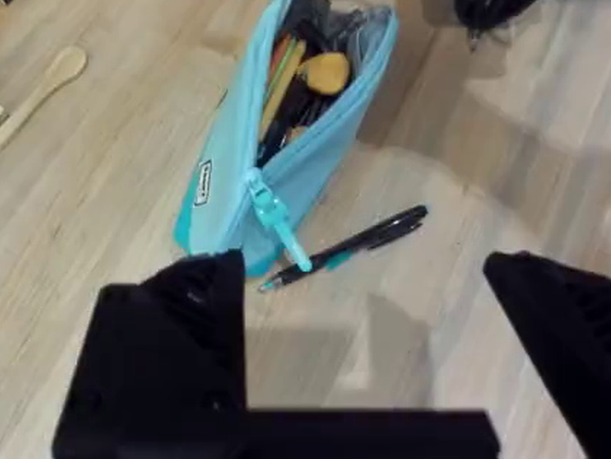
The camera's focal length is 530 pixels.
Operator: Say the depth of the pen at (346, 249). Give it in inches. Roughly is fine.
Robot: approx. 16 in
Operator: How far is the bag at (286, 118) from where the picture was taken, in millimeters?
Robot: approx. 404 mm
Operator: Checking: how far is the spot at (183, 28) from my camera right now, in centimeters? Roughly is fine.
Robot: approx. 45 cm
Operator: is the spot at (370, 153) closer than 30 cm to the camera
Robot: no
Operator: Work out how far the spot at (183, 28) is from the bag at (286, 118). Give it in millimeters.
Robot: approx. 138 mm
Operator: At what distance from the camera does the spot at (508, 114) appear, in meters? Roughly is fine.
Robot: approx. 0.47 m
